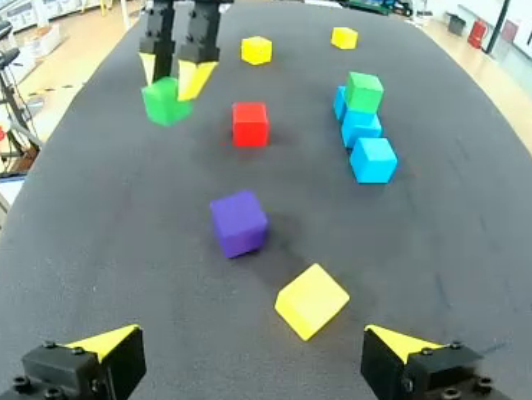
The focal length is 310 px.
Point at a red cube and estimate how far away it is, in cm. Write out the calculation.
Location: (250, 124)
Endpoints: (232, 125), (268, 125)
Size in the image = 268 - 232 = 36 px
Physical size ≈ 3.1 cm
Distance from the camera = focal length * physical size / size in the image = 310 * 3.1 / 36 = 26.7 cm
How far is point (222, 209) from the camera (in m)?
0.20
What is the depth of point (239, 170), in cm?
25.8
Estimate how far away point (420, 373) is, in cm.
6.3
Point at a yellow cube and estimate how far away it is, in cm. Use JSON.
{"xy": [312, 301], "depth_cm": 16.3}
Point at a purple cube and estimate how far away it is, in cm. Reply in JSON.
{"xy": [237, 220], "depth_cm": 19.2}
